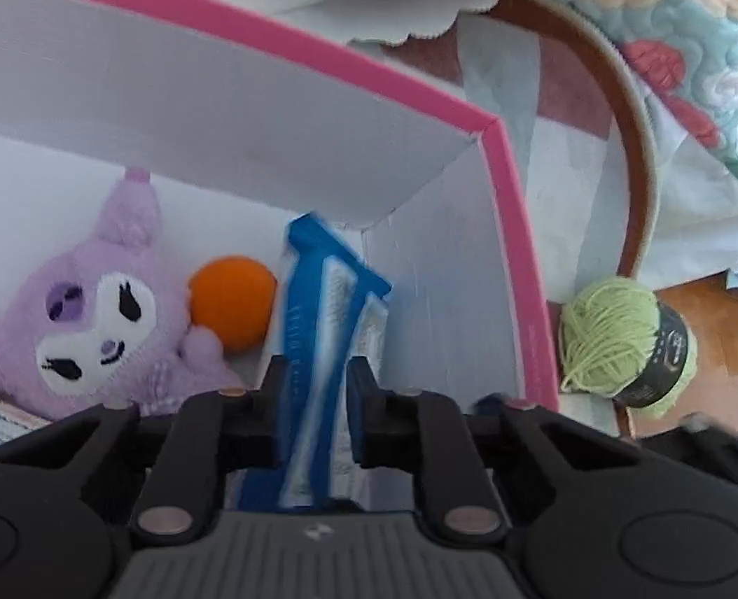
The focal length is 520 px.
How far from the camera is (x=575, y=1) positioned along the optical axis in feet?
0.793

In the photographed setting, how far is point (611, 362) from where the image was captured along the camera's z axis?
0.306 meters

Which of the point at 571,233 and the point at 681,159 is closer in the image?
the point at 681,159

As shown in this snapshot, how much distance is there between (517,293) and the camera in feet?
0.610

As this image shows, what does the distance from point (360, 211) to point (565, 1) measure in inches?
6.83

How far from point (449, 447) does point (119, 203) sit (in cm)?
14.4

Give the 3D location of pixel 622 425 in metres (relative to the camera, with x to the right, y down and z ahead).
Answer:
(0.201, 0.103, 0.370)

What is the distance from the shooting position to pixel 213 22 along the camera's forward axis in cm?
15.3

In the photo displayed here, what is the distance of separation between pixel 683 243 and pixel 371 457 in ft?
1.361

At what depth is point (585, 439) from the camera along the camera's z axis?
0.278ft

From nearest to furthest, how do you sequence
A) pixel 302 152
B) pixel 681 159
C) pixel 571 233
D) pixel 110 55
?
pixel 110 55, pixel 302 152, pixel 681 159, pixel 571 233

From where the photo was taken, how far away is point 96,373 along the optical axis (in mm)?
156

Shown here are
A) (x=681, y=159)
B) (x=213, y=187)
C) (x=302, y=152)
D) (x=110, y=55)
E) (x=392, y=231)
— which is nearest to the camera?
(x=110, y=55)

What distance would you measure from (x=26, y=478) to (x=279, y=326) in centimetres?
13.2

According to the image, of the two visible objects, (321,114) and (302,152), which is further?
(302,152)

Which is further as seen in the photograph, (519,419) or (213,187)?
(213,187)

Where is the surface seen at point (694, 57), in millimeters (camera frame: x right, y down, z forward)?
(192, -130, 233)

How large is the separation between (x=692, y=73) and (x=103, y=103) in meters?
0.314

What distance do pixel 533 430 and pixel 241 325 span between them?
0.434 ft

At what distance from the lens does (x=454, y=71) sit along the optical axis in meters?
0.334

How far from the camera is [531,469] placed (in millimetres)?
80

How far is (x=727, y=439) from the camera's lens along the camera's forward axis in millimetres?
123

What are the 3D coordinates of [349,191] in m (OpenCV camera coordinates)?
(-0.009, -0.053, 0.251)
